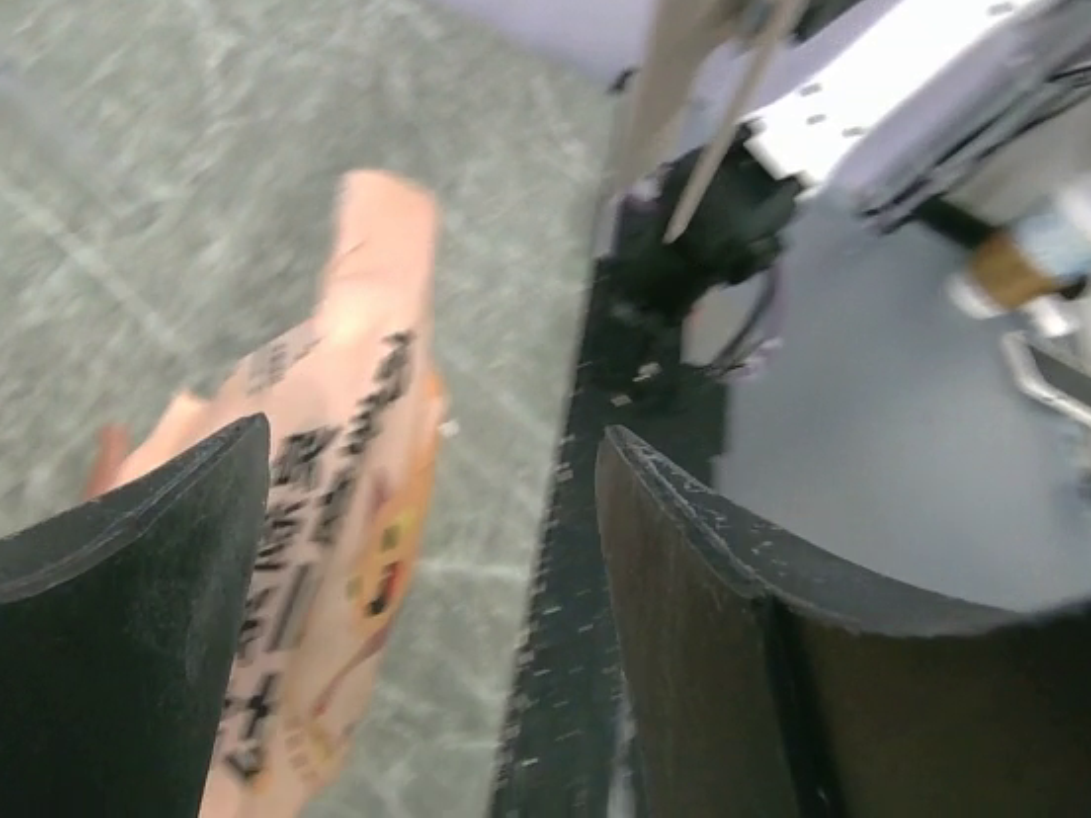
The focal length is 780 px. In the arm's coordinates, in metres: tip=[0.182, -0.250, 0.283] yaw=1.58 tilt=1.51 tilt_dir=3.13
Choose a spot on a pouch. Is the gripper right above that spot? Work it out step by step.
Pouch: pixel (329, 522)
Spot straight below the gripper: (317, 609)
Gap right in the picture ≈ -0.003 m
Gap up in the picture ≈ 0.021 m
Picture right, in the arm's axes = (cos(yaw), sin(yaw)) = (cos(1.58), sin(1.58)) = (-0.009, 1.000)
Picture up, in the arm's axes = (-sin(yaw), cos(yaw)) = (-1.000, -0.009)
Move = gap right × picture right + gap up × picture up = -0.003 × (-0.009, 1.000) + 0.021 × (-1.000, -0.009) = (-0.021, -0.003) m
Goal = tip + move = (0.182, -0.250) + (-0.021, -0.003) = (0.161, -0.253) m
Distance to move = √((-0.021)² + (-0.003)²) = 0.021 m
Lined up (within 0.02 m)? 0.021 ≥ 0.02, so no
